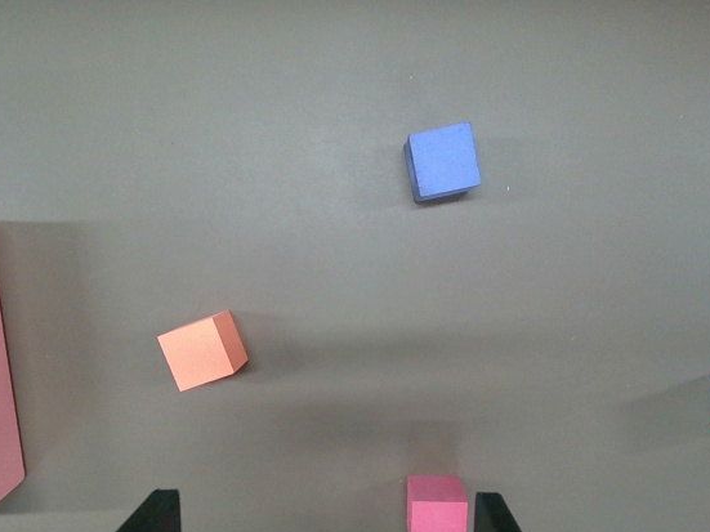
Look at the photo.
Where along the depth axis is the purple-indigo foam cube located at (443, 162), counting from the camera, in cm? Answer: 46.3 centimetres
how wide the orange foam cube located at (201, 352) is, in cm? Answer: 7.8 centimetres
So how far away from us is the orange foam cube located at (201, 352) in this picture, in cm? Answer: 49.2 centimetres
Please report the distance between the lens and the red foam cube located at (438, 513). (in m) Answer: 0.517 metres
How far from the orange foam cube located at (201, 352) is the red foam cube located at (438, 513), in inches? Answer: 11.5 inches
